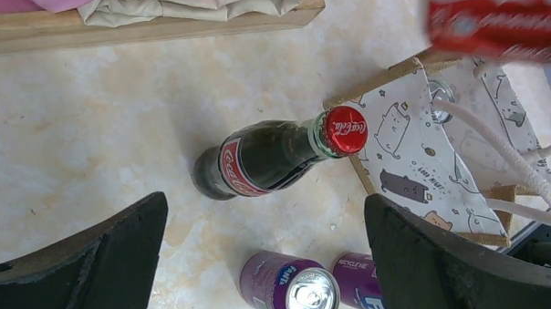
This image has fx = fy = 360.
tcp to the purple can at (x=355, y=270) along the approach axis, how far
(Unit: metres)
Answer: ~0.083 metres.
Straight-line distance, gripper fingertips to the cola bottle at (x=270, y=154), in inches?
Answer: ~3.8 inches.
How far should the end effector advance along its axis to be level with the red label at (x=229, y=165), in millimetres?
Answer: ~96 millimetres.
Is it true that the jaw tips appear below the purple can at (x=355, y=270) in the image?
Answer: No.
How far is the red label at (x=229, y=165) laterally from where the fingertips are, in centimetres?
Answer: Left 2.9 centimetres.
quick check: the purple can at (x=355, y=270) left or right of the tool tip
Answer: Right.
